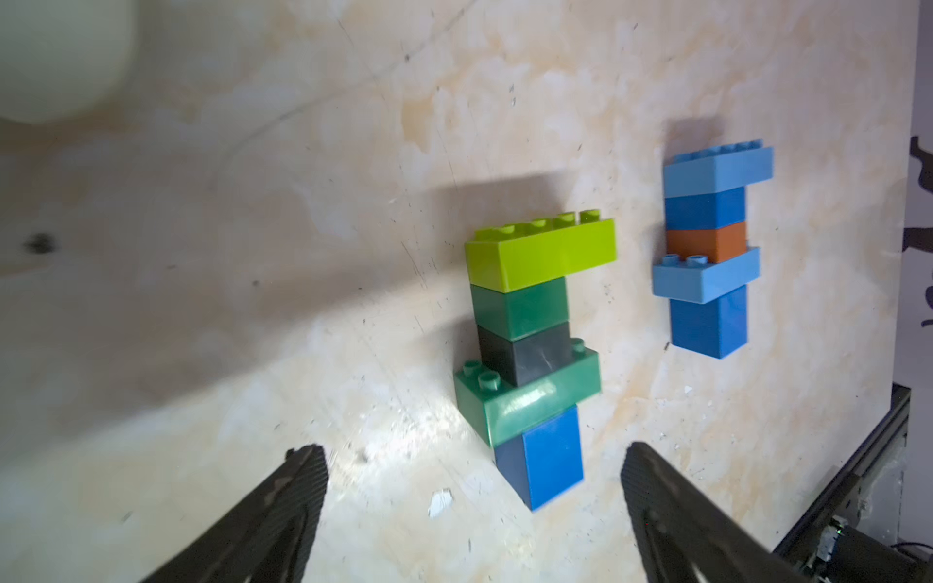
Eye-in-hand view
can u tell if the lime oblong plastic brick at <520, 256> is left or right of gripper right
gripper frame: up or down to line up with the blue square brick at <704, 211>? up
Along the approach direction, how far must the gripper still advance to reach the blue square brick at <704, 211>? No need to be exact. 12 cm
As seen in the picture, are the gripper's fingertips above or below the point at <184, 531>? above
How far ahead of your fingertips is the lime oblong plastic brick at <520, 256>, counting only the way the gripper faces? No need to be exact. 6 cm
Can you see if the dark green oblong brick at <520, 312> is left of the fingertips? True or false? false
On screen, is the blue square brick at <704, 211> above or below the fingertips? above
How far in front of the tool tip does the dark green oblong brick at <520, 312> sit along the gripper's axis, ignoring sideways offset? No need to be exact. 5 cm
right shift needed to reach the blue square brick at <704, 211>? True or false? true
